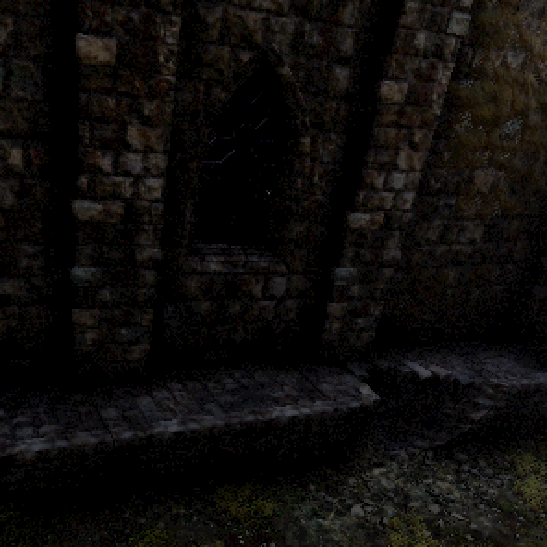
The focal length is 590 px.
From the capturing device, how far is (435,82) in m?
10.5

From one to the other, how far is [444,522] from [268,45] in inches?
303

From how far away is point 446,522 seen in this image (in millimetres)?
9190

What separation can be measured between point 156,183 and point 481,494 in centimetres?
760

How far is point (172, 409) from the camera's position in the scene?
29.9 ft

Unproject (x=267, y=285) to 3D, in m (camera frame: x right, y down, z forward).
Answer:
(-0.19, 0.29, 10.64)

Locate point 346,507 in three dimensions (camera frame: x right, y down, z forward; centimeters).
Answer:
(113, 378, 930)

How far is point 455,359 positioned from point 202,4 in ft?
27.6

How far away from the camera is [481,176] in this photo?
12.3 m

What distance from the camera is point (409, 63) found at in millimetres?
10114

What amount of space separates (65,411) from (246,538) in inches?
131

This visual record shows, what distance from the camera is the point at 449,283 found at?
42.7 feet

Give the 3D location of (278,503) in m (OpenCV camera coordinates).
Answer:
(0.05, 3.64, 8.97)

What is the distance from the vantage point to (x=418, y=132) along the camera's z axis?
35.1ft

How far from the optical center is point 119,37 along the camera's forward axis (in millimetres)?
7694

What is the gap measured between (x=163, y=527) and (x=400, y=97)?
24.5ft

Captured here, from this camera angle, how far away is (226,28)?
8696 millimetres

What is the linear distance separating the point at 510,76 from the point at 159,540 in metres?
9.69
